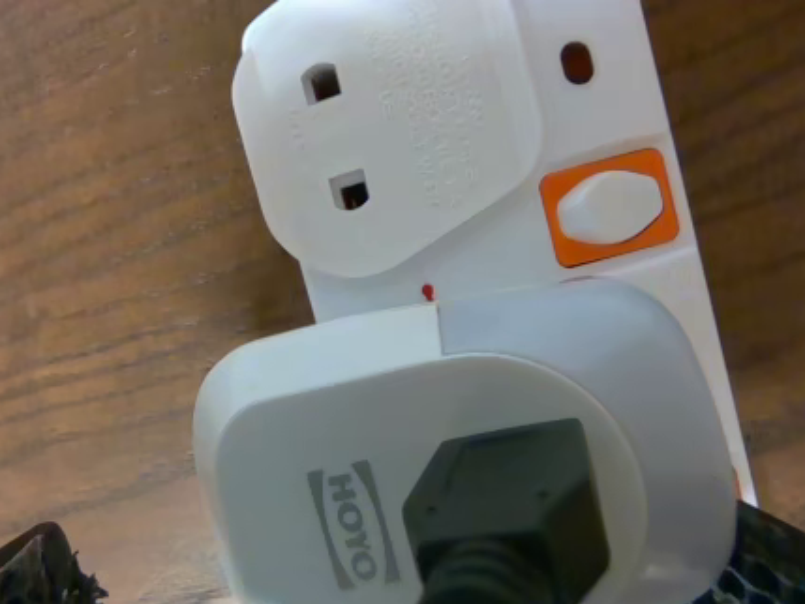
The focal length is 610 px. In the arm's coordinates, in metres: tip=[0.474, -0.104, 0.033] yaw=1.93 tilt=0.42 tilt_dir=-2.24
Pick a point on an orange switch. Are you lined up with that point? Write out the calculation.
Orange switch: pixel (610, 207)
Going straight down, the gripper lands at: (341, 557)
Error right in the image: about 0.040 m
Error up in the image: about 0.055 m
Image right, in the arm's axes = (cos(yaw), sin(yaw)) = (cos(1.93), sin(1.93)) = (-0.352, 0.936)
Image up, in the arm's axes = (-sin(yaw), cos(yaw)) = (-0.936, -0.352)
Move = error right * image right + error up * image up = 0.040 * (-0.352, 0.936) + 0.055 * (-0.936, -0.352) = (-0.066, 0.018) m
Target = tip + move = (0.474, -0.104) + (-0.066, 0.018) = (0.408, -0.086) m
Distance to move = sqrt((-0.066)^2 + 0.018^2) = 0.068 m
Lined up (within 0.02 m)? 0.068 >= 0.02, so no
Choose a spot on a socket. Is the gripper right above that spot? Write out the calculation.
Socket: pixel (631, 113)
Going straight down, the gripper lands at: (341, 557)
Error right in the image: about 0.043 m
Error up in the image: about 0.070 m
Image right, in the arm's axes = (cos(yaw), sin(yaw)) = (cos(1.93), sin(1.93)) = (-0.352, 0.936)
Image up, in the arm's axes = (-sin(yaw), cos(yaw)) = (-0.936, -0.352)
Move = error right * image right + error up * image up = 0.043 * (-0.352, 0.936) + 0.070 * (-0.936, -0.352) = (-0.081, 0.016) m
Target = tip + move = (0.474, -0.104) + (-0.081, 0.016) = (0.393, -0.088) m
Distance to move = sqrt((-0.081)^2 + 0.016^2) = 0.083 m
Lined up (within 0.02 m)? 0.083 >= 0.02, so no
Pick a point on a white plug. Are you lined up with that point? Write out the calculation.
White plug: pixel (293, 469)
Going straight down, the gripper lands at: (341, 557)
Error right in the image: about -0.003 m
Error up in the image: about 0.018 m
Image right, in the arm's axes = (cos(yaw), sin(yaw)) = (cos(1.93), sin(1.93)) = (-0.352, 0.936)
Image up, in the arm's axes = (-sin(yaw), cos(yaw)) = (-0.936, -0.352)
Move = error right * image right + error up * image up = -0.003 * (-0.352, 0.936) + 0.018 * (-0.936, -0.352) = (-0.016, -0.009) m
Target = tip + move = (0.474, -0.104) + (-0.016, -0.009) = (0.458, -0.113) m
Distance to move = sqrt((-0.016)^2 + (-0.009)^2) = 0.018 m
Lined up (within 0.02 m)? 0.018 < 0.02, so yes
